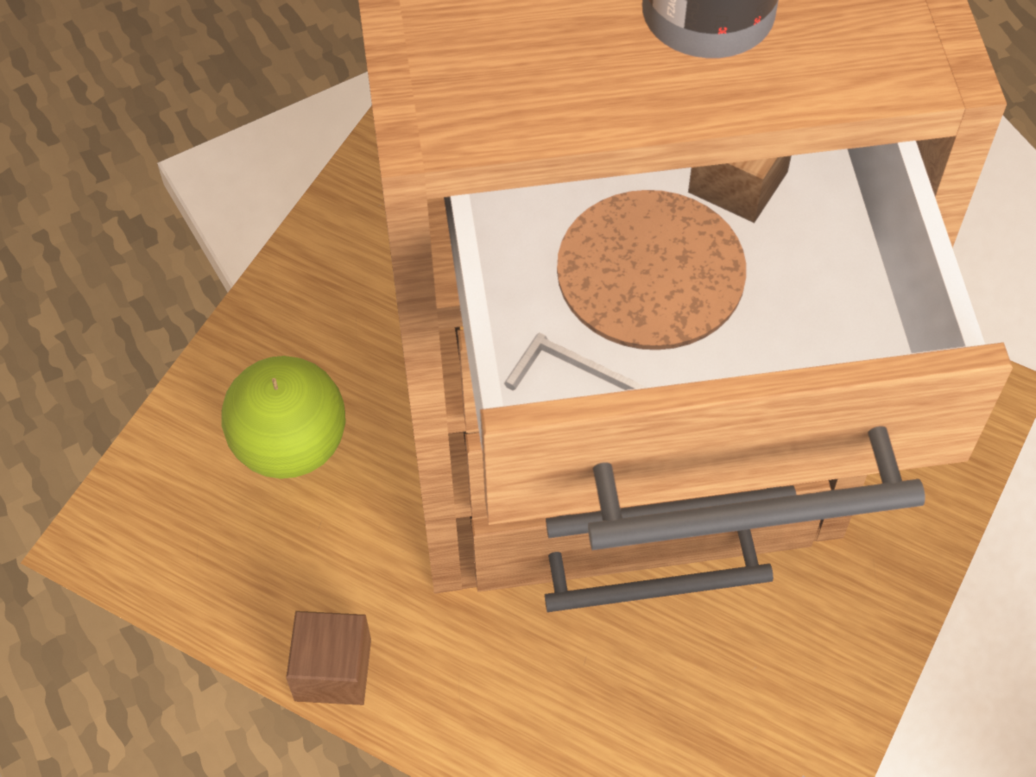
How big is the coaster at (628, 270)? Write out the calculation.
Real span ≈ 8.7 cm
Endpoints: (557, 270), (746, 270)
Apparent span = 746 - 557 = 189 px
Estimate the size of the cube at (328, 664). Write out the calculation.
Real span ≈ 5.5 cm
Endpoints: (326, 703), (331, 613)
Apparent span = √((331 - 326)² + (703 - 613)²) = 90 px
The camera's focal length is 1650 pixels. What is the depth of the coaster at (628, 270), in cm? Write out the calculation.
Depth = focal length · real span / apparent span = 1650 · 8.7 / 189 = 76.0 cm
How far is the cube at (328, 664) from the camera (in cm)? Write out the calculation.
Depth = focal length · real span / apparent span = 1650 · 5.5 / 90 = 100.8 cm
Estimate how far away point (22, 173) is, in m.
2.08
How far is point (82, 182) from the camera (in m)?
2.07
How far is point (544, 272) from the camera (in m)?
0.76
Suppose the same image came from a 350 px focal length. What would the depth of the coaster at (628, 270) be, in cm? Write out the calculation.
Depth = focal length · real span / apparent span = 350 · 8.7 / 189 = 16.1 cm
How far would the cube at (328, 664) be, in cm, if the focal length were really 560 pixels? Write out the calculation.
Depth = focal length · real span / apparent span = 560 · 5.5 / 90 = 34.2 cm
